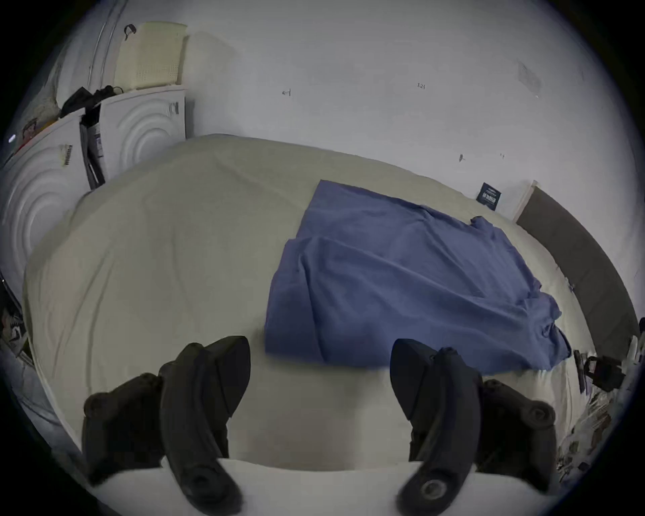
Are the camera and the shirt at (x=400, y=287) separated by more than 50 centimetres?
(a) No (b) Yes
(a)
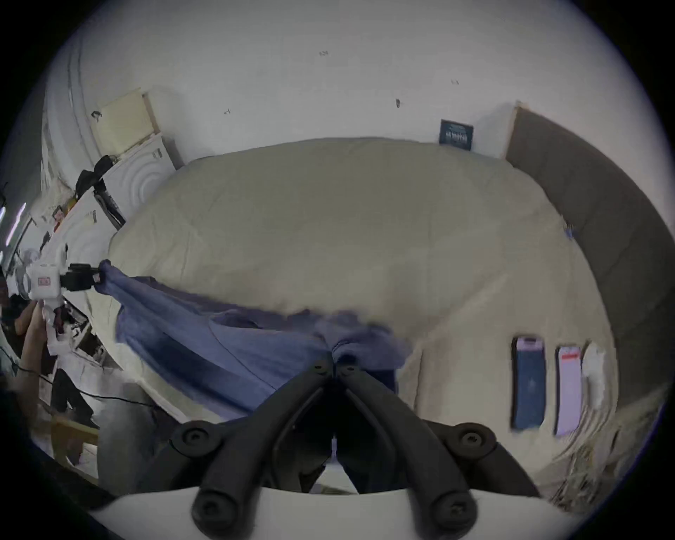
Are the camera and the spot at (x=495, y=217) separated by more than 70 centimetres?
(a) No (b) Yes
(a)
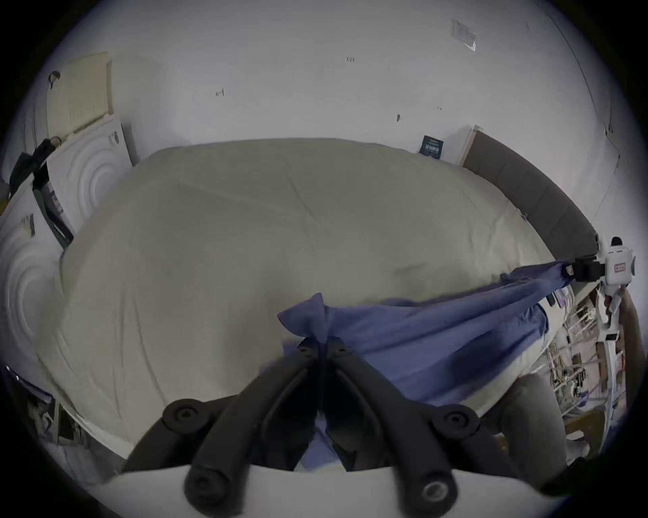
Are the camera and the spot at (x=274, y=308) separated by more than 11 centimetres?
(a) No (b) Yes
(b)
